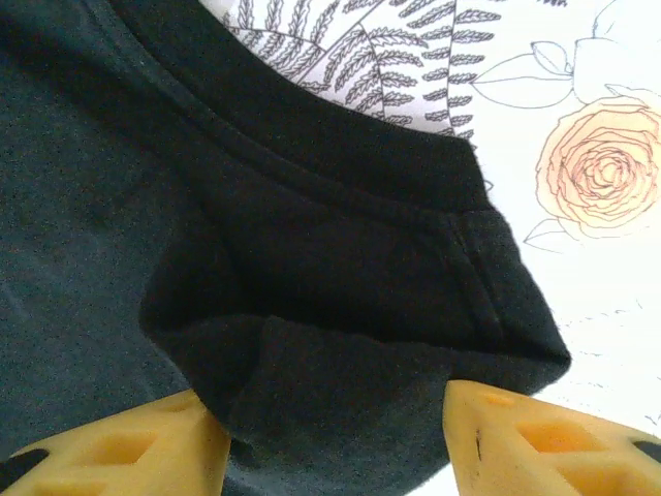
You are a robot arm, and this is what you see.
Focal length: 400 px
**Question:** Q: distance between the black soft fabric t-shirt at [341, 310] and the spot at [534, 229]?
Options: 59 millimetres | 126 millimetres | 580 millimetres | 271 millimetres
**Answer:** 59 millimetres

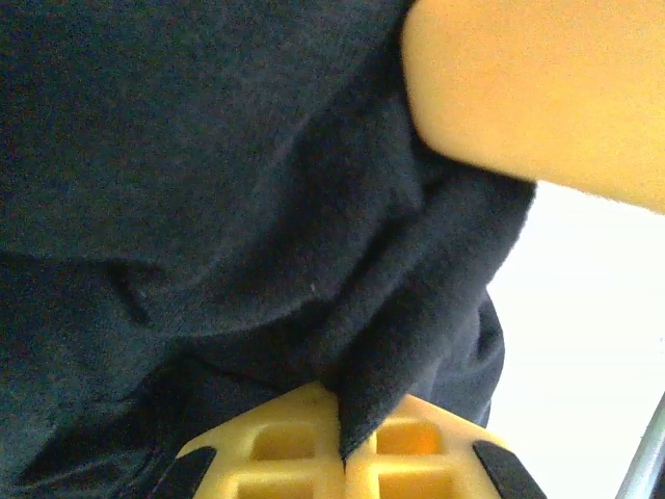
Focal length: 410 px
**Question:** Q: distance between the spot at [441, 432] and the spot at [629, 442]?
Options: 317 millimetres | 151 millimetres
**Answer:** 317 millimetres

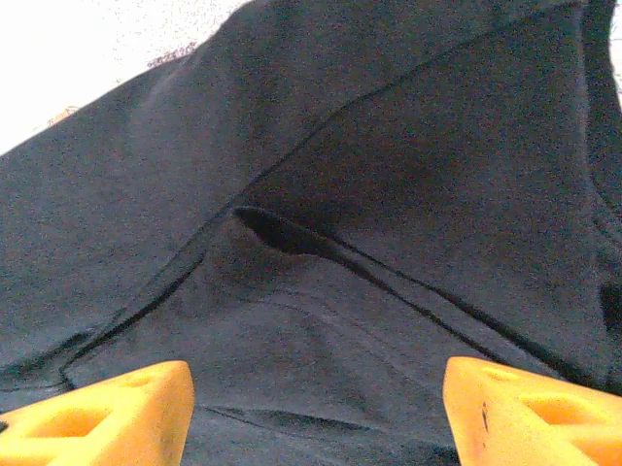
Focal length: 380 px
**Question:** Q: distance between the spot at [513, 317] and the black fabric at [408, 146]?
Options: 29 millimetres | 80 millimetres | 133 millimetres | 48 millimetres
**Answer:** 80 millimetres

